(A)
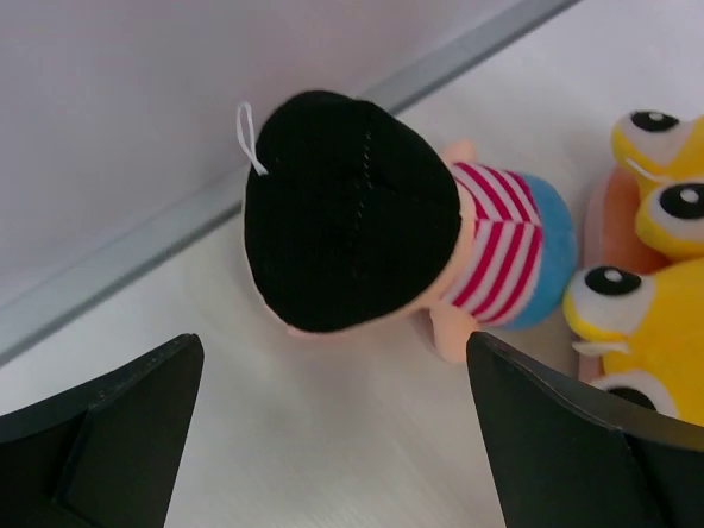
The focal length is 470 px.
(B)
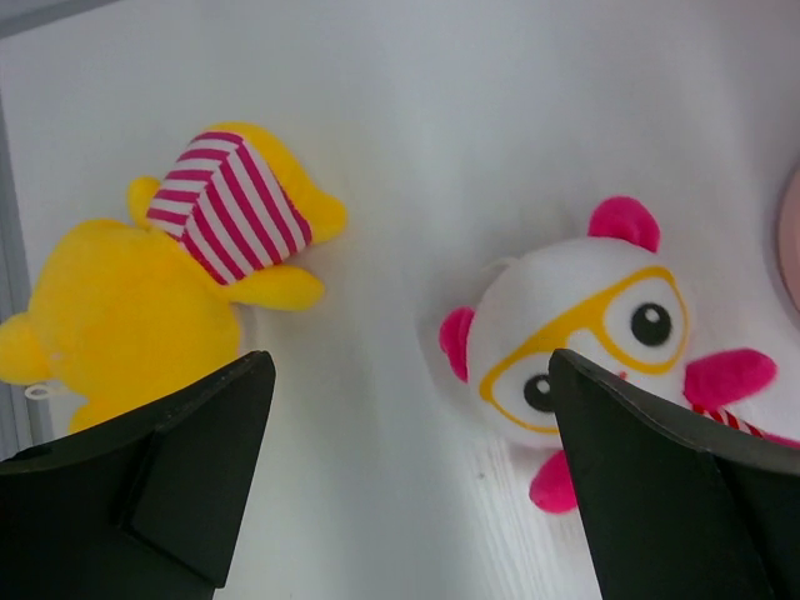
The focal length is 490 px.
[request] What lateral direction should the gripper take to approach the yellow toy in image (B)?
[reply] left
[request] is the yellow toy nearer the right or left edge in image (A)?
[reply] right
